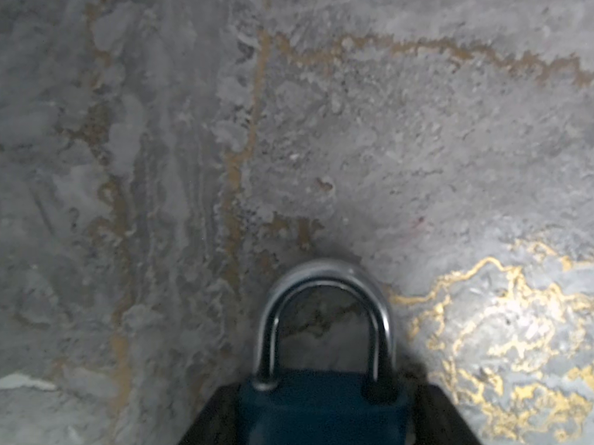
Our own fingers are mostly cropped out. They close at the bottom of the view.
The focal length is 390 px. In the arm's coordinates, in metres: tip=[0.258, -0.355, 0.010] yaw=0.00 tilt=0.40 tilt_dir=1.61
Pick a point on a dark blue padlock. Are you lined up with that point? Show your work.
Dark blue padlock: at (323, 424)
Spot straight below the gripper: (327, 418)
Offset right in the picture ≈ -0.001 m
Offset up in the picture ≈ 0.005 m
Picture right, in the arm's axes = (cos(yaw), sin(yaw)) = (cos(0.00), sin(0.00)) = (1.000, 0.000)
Picture up, in the arm's axes = (-sin(yaw), cos(yaw)) = (0.000, 1.000)
Move = offset right × picture right + offset up × picture up = -0.001 × (1.000, 0.000) + 0.005 × (0.000, 1.000) = (-0.001, 0.005) m
Target = tip + move = (0.258, -0.355) + (-0.001, 0.005) = (0.257, -0.350) m
Length of the move = √((-0.001)² + 0.005²) = 0.005 m
Lined up (within 0.02 m)? 0.005 < 0.02, so yes
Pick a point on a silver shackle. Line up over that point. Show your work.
Silver shackle: at (319, 273)
Spot straight below the gripper: (327, 418)
Offset right in the picture ≈ -0.002 m
Offset up in the picture ≈ 0.033 m
Picture right, in the arm's axes = (cos(yaw), sin(yaw)) = (cos(0.00), sin(0.00)) = (1.000, 0.000)
Picture up, in the arm's axes = (-sin(yaw), cos(yaw)) = (0.000, 1.000)
Move = offset right × picture right + offset up × picture up = -0.002 × (1.000, 0.000) + 0.033 × (0.000, 1.000) = (-0.002, 0.033) m
Target = tip + move = (0.258, -0.355) + (-0.002, 0.033) = (0.256, -0.322) m
Length of the move = √((-0.002)² + 0.033²) = 0.033 m
Already lined up (within 0.02 m)? 0.033 ≥ 0.02, so no
